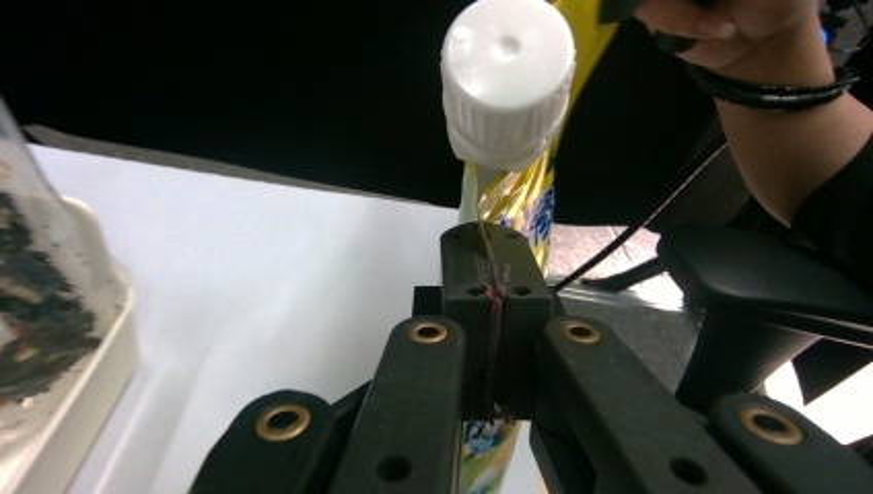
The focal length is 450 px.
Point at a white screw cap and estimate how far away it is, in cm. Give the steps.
Position in the image: (507, 66)
Endpoints: (443, 85), (569, 85)
Apparent size = 569 - 443 = 126 px
True size ≈ 2.5 cm
Depth = focal length * true size / apparent size = 450 * 2.5 / 126 = 8.9 cm
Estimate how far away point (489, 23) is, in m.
0.09
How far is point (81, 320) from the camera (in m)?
0.19
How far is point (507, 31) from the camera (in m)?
0.09
